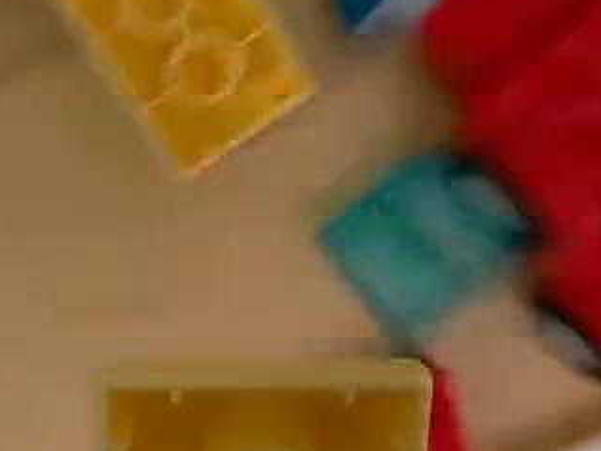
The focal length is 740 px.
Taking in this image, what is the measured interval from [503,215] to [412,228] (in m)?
0.02

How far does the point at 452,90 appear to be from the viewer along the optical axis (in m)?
0.18

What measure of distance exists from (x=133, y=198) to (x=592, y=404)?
13.3 centimetres

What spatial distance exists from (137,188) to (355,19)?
0.06m

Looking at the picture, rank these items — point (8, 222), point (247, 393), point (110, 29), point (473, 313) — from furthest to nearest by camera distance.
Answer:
point (473, 313)
point (8, 222)
point (110, 29)
point (247, 393)

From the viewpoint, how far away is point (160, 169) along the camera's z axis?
17.0 cm

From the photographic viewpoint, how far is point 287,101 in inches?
5.87

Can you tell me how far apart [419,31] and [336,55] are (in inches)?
0.85

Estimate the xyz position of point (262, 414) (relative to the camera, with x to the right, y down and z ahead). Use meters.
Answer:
(-0.004, 0.019, 0.073)

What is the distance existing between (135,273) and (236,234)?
2.5 cm

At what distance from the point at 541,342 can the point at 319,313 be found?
0.06 metres

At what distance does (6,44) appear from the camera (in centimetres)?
16.0

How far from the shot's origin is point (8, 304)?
0.549 ft

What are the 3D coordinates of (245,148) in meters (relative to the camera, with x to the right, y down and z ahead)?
(-0.013, -0.018, 0.173)

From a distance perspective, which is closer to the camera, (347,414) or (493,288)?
(347,414)

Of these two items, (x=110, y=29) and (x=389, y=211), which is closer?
(x=110, y=29)

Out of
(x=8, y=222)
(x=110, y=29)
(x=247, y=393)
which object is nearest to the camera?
(x=247, y=393)

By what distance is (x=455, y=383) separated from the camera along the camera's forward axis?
193 millimetres

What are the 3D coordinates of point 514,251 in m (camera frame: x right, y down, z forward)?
(0.050, 0.006, 0.179)

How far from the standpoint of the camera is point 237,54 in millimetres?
147

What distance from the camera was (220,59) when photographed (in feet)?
0.49

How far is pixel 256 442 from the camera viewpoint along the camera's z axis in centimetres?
7.1
